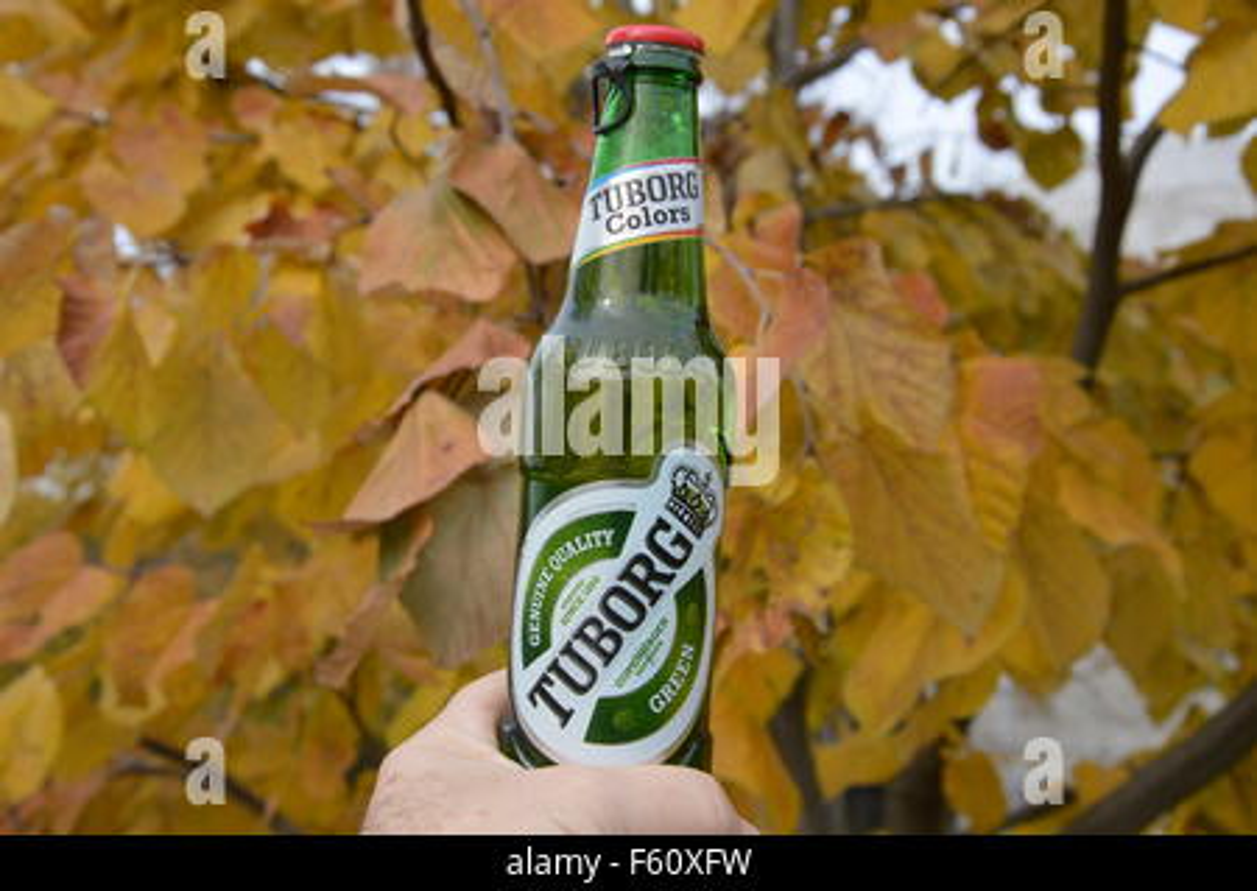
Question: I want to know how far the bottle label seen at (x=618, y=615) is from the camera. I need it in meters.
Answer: Approximately 0.526 meters.

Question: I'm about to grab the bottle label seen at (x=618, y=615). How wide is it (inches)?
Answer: I'd put it at 2.2 inches.

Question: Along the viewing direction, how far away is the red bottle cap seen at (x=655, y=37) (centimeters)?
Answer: It's roughly 55.6 centimeters from the lens.

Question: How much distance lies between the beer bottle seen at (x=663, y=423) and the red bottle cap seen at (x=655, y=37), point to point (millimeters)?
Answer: About 114 millimeters.

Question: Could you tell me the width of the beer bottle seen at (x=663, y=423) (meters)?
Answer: I'd say 0.057 meters.

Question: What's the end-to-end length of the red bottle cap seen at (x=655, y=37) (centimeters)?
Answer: I'd put the red bottle cap seen at (x=655, y=37) at 2.8 centimeters.

